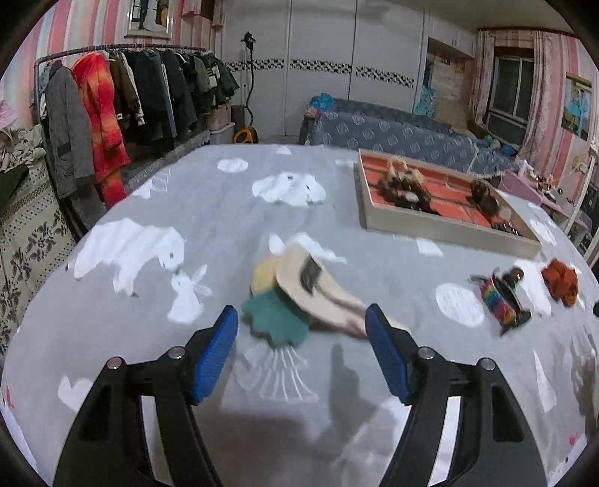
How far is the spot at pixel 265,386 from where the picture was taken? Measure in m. roughly 0.13 meters
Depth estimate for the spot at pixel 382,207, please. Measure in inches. roughly 10 inches
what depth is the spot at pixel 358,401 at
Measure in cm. roughly 12 centimeters
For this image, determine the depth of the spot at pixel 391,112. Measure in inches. roughly 106 inches
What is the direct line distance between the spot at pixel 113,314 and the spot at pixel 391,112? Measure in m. roughly 3.52 meters
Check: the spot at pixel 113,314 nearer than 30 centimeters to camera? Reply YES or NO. YES
